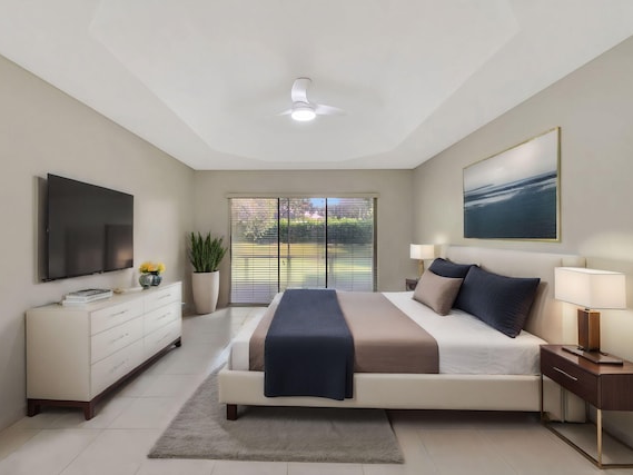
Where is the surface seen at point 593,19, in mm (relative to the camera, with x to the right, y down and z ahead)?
(1520, -1198, 1680)

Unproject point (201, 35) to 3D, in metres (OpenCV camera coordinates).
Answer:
(-0.79, -1.39, 2.03)

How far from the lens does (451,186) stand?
3.96 meters

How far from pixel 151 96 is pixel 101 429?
8.41 ft

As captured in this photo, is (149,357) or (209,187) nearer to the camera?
(149,357)

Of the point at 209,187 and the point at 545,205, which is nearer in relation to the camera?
the point at 545,205

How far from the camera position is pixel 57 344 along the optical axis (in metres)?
2.06

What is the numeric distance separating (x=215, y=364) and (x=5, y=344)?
63.0 inches

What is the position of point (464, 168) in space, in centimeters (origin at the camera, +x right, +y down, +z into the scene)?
(176, -82, 361)

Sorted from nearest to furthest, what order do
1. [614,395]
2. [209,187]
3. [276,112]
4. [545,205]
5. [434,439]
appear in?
[614,395] < [434,439] < [545,205] < [276,112] < [209,187]

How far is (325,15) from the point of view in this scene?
1.90 metres

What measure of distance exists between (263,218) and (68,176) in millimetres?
3117

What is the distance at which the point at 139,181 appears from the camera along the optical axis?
11.4ft

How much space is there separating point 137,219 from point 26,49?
189cm

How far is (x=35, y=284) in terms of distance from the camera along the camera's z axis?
2.14 metres

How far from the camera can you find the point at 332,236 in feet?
17.6

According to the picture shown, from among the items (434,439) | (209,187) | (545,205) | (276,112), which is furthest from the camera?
(209,187)

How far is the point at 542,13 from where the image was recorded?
65.6 inches

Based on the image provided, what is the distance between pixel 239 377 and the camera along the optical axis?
2.02 meters

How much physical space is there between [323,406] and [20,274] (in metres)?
2.30

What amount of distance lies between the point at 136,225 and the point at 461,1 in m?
3.58

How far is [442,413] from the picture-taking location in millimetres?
2233

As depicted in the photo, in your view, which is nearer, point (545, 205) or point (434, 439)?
point (434, 439)
